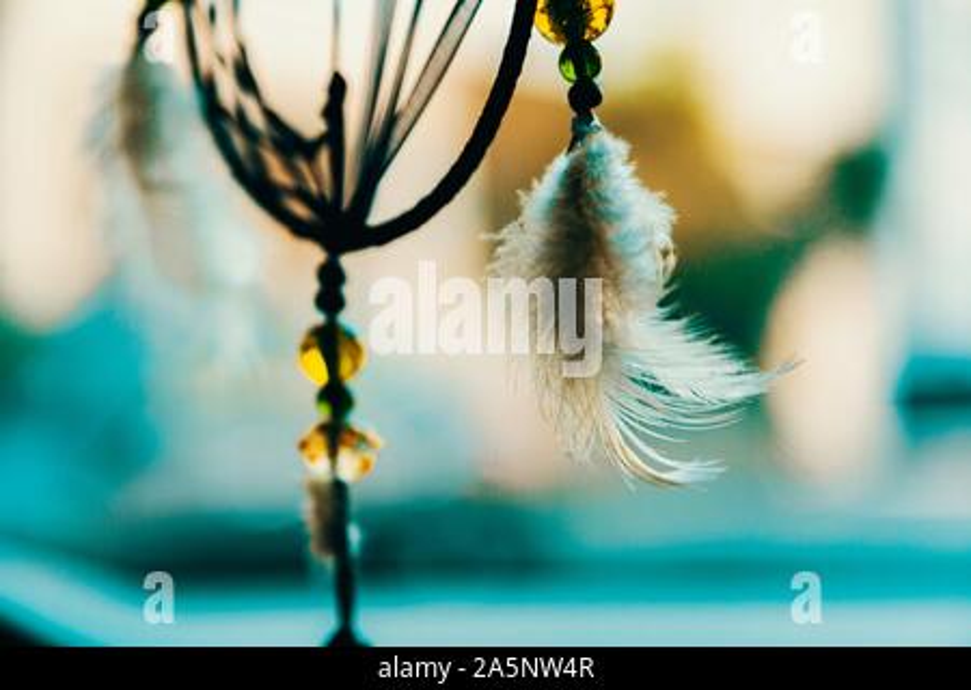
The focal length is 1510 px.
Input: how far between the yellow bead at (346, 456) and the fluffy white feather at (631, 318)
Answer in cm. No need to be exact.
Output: 4 centimetres.
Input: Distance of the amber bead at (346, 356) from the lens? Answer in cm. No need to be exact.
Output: 20 centimetres.
